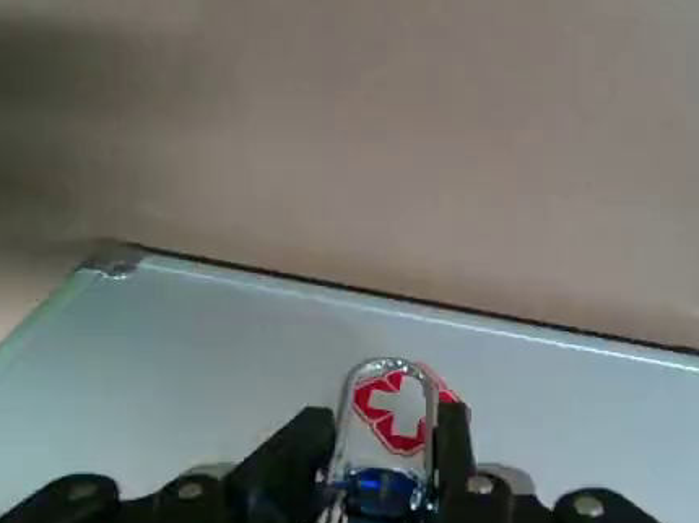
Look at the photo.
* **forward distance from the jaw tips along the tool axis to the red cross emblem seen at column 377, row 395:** 0.8 inches
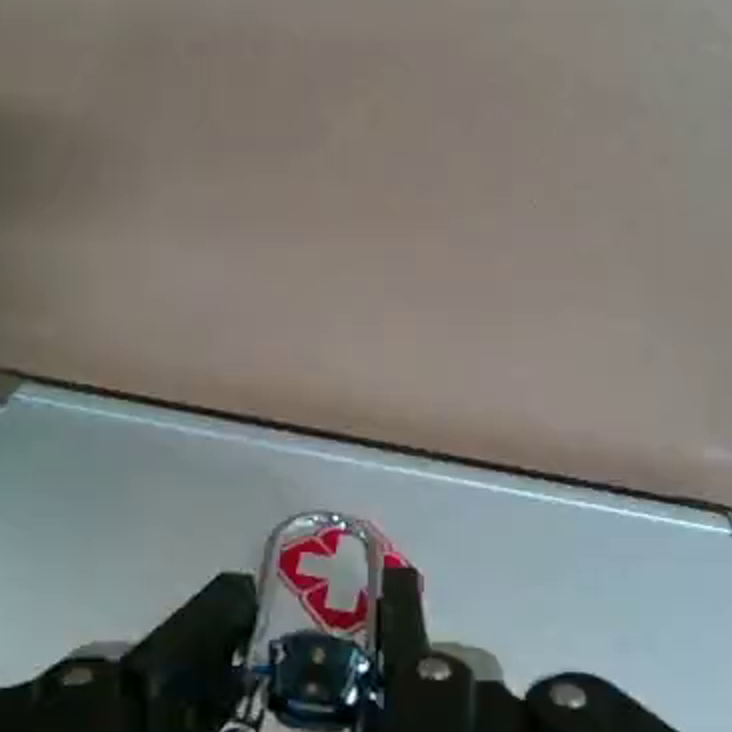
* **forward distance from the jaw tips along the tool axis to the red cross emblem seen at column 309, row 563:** 0.7 inches
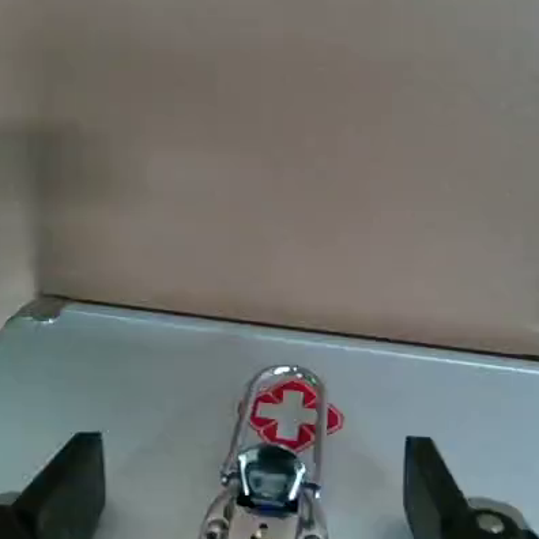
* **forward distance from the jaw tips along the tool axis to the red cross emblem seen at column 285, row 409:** 0.7 inches
